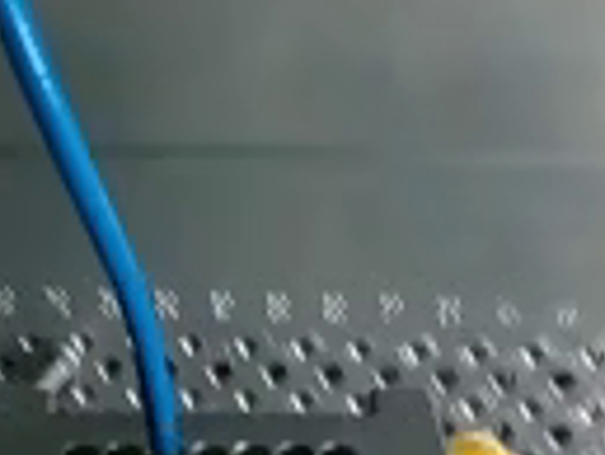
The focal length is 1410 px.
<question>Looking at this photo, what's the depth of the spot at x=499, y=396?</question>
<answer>Depth: 50.1 centimetres.</answer>
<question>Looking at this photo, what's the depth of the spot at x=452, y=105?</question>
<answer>Depth: 48.3 centimetres.</answer>
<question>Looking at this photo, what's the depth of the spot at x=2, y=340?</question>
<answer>Depth: 50.6 centimetres.</answer>
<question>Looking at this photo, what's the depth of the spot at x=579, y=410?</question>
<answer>Depth: 50.1 centimetres.</answer>
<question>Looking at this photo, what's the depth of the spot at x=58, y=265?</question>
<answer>Depth: 50.0 centimetres.</answer>
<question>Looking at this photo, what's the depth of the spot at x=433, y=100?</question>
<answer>Depth: 48.3 centimetres.</answer>
